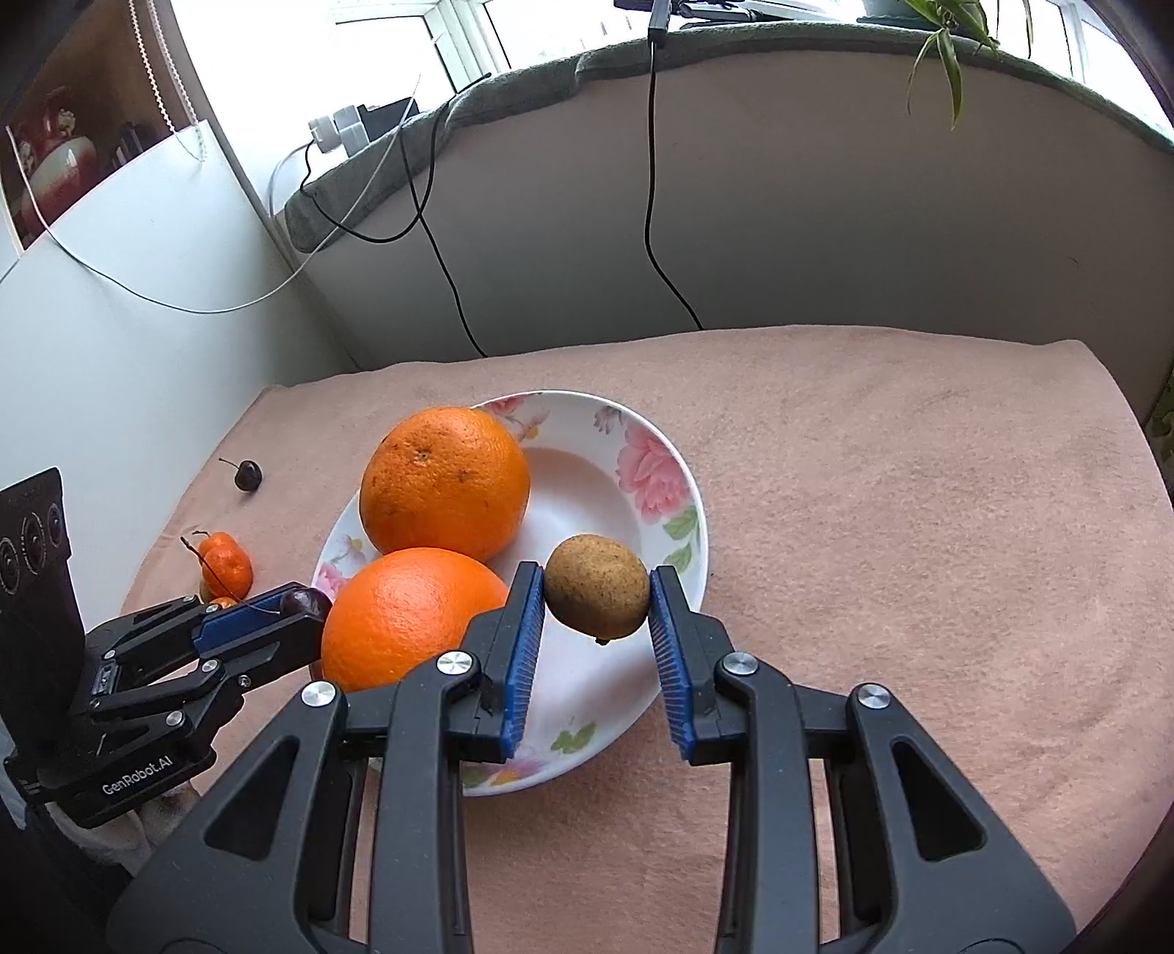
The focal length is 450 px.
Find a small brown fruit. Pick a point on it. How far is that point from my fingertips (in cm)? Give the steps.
Where the fingertips would meet: at (595, 588), depth ≈ 12.9 cm
Small brown fruit: at (593, 581), depth ≈ 10.8 cm
Ahead = object depth − fingertip depth = 10.8 − 12.9 = -2.1 cm
Right of the fingertips ≈ -0.1 cm
Down from the fingertips ≈ -0.8 cm
Straight-line distance = √(ahead² + right² + down²) = √((-2.1)² + (-0.1)² + (-0.8)²) = 2.2 cm
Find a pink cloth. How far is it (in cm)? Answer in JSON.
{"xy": [947, 521], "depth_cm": 14.0}
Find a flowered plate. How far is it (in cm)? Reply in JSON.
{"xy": [605, 475], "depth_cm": 18.9}
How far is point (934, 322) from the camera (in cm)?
31.2
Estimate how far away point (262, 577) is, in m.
0.248
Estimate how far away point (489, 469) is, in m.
0.168
